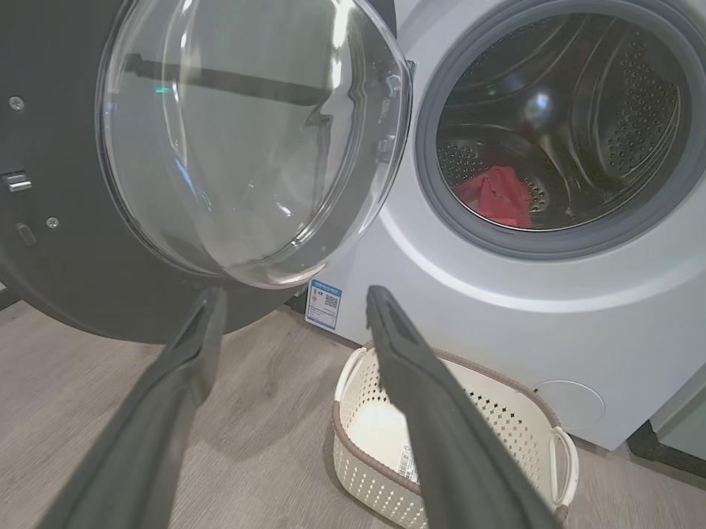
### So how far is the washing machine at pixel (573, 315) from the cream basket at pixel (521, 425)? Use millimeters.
183 millimeters.

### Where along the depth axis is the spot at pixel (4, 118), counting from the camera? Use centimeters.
17.8 centimeters.

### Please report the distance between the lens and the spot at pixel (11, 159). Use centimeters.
18.9 centimeters.

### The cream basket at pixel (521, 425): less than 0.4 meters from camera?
No.

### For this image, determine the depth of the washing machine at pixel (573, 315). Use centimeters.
55.9 centimeters.

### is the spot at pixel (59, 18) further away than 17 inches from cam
No.

